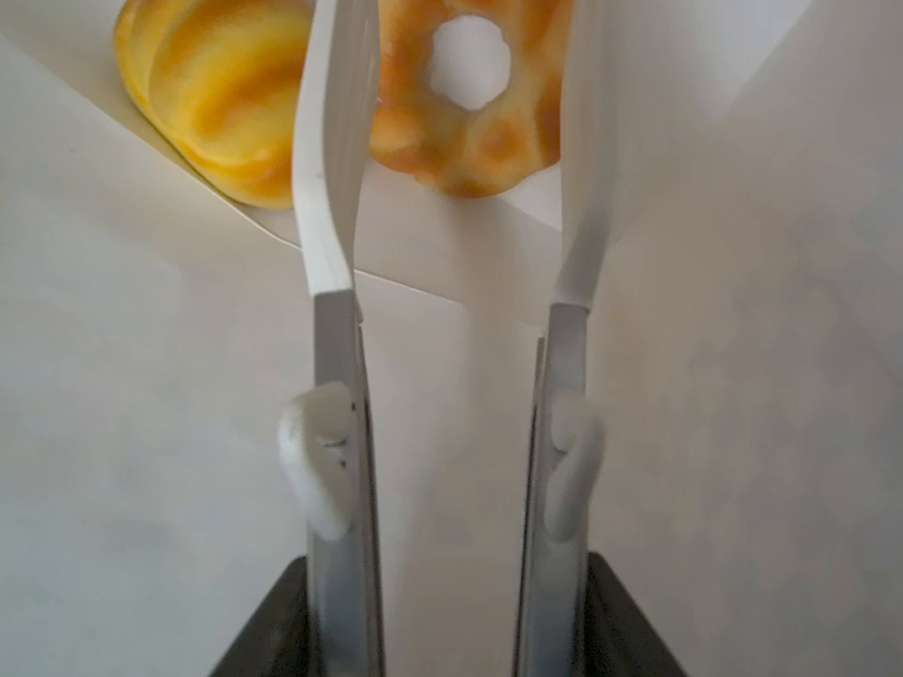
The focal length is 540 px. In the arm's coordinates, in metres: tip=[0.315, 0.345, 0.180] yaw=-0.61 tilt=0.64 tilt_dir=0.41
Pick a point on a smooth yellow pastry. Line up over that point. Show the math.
Smooth yellow pastry: at (212, 34)
Spot straight below the gripper: (442, 595)
Offset right in the image ≈ -0.042 m
Offset up in the image ≈ 0.130 m
Image right, in the arm's axes = (cos(yaw), sin(yaw)) = (cos(-0.61), sin(-0.61)) = (0.820, -0.573)
Image up, in the arm's axes = (-sin(yaw), cos(yaw)) = (0.573, 0.820)
Move = offset right * image right + offset up * image up = -0.042 * (0.820, -0.573) + 0.130 * (0.573, 0.820) = (0.040, 0.131) m
Target = tip + move = (0.315, 0.345) + (0.040, 0.131) = (0.355, 0.476) m
Length of the move = sqrt(0.040^2 + 0.131^2) = 0.137 m
Lined up to begin with (within 0.02 m)? 0.137 >= 0.02, so no
